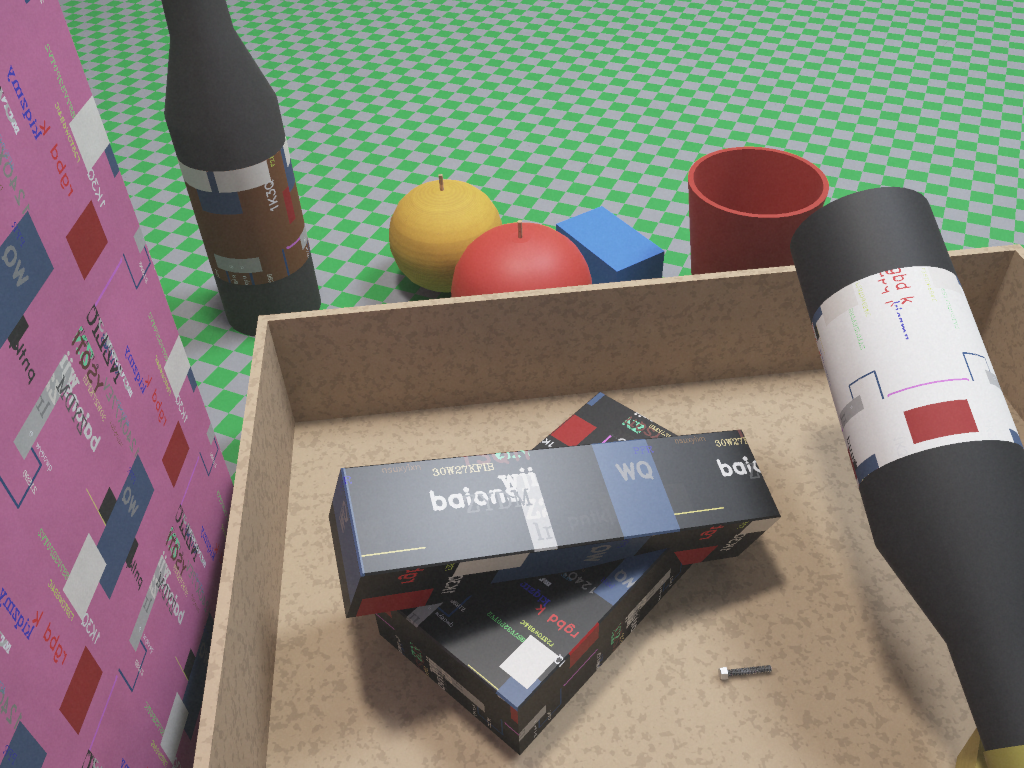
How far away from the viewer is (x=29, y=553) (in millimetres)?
233

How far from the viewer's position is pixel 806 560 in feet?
1.40

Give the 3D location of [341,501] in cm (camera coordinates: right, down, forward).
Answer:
(-6.6, 4.5, 35.1)

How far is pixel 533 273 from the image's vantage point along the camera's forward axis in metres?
0.49

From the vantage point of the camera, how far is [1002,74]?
31.54 inches

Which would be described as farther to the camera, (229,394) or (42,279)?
(229,394)

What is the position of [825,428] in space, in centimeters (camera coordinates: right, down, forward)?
(16.8, 2.4, 48.8)

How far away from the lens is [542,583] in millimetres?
377

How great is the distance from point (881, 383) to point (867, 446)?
0.02 m

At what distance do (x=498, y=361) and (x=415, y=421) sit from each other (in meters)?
0.06

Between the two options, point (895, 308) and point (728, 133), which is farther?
point (728, 133)

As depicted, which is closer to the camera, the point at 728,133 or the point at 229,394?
the point at 229,394

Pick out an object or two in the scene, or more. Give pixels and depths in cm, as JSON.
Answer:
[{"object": "cup", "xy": [752, 193], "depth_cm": 55.4}, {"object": "box", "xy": [539, 515], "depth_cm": 35.9}]

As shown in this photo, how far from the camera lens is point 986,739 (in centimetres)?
30.6

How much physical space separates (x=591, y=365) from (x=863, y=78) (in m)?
0.48

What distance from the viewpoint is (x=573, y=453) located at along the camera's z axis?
38.1 cm

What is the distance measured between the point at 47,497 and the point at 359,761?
7.12 inches

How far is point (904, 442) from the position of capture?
33.3cm
